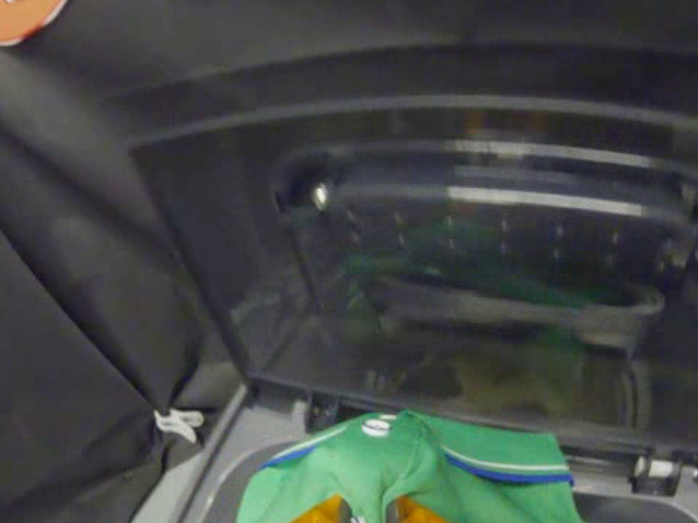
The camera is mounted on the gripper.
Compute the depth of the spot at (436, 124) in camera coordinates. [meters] 0.168 m
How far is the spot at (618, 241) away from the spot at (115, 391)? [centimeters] 108.7 cm
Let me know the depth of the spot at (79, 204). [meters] 0.755 m
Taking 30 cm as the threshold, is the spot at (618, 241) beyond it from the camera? no
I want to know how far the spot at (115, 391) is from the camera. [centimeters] 96.0 cm
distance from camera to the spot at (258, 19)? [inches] 17.4 in
